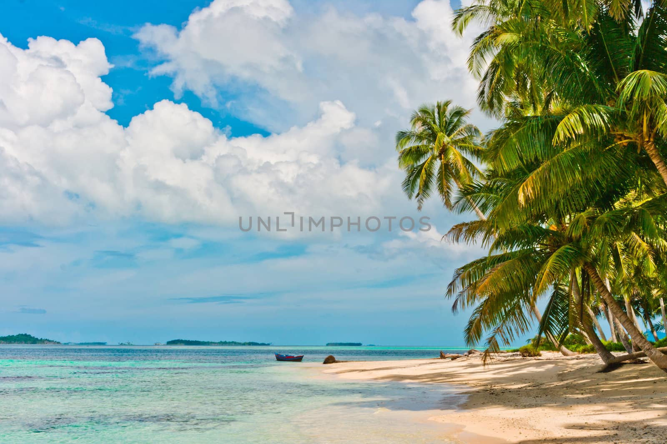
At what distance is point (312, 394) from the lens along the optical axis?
741 inches

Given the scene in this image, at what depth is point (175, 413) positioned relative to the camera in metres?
14.8

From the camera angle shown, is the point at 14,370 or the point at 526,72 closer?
the point at 526,72

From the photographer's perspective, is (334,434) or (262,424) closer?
(334,434)

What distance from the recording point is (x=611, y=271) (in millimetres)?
14672

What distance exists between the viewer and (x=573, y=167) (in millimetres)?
9438

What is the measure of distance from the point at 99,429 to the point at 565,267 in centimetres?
1240

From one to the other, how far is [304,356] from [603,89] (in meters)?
73.8

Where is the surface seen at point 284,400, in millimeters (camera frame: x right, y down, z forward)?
(-1828, 6586, 17438)

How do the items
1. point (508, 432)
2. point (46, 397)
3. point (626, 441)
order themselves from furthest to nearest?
point (46, 397)
point (508, 432)
point (626, 441)

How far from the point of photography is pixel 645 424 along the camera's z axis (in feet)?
26.8

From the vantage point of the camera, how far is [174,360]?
5925cm

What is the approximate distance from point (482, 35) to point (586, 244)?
8257 mm

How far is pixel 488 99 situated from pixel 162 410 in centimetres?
1539

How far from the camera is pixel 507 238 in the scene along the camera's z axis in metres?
12.6

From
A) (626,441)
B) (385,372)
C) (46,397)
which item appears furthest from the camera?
(385,372)

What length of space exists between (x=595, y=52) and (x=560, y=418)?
782 cm

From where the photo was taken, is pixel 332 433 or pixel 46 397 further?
pixel 46 397

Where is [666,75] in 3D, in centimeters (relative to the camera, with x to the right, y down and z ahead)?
(582, -256, 823)

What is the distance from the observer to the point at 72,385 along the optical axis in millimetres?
26266

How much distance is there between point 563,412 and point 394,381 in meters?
13.9

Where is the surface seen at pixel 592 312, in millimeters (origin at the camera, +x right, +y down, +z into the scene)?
(11863, 4142, 21578)

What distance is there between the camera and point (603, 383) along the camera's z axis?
1326 cm
